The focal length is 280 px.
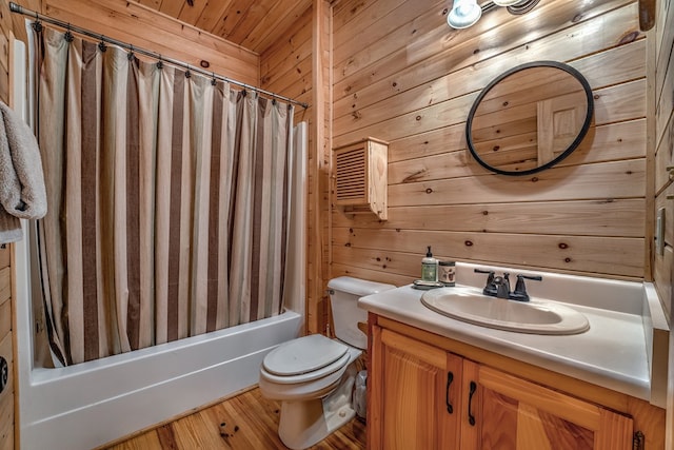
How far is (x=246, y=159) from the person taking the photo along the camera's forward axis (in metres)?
1.90

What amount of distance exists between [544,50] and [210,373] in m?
2.27

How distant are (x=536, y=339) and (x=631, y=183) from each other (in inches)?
25.1

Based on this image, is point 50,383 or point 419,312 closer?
point 419,312

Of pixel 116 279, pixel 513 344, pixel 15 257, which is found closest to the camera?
pixel 513 344

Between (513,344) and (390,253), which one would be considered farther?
(390,253)

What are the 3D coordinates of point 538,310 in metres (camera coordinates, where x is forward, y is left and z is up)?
(0.95, -0.69, -0.29)

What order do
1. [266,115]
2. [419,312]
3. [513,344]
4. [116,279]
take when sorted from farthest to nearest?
1. [266,115]
2. [116,279]
3. [419,312]
4. [513,344]

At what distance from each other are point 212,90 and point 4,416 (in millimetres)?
1775

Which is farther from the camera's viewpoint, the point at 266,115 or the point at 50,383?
the point at 266,115

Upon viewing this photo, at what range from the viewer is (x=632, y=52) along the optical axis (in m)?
0.88

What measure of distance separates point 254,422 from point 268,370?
48 cm

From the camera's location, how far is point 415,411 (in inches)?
36.2

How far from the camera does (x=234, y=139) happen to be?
1866 mm

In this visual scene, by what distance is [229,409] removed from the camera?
162 cm

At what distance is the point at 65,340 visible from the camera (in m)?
1.36

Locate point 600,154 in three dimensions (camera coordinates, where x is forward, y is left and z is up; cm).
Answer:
(94, -89, 24)

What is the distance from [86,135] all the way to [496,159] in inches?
76.7

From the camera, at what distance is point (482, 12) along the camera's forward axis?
122 centimetres

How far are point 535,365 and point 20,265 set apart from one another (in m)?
1.94

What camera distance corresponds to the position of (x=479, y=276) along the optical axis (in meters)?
1.21

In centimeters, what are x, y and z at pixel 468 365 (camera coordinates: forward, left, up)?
(79, -37, -40)

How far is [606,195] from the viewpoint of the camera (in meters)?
0.93
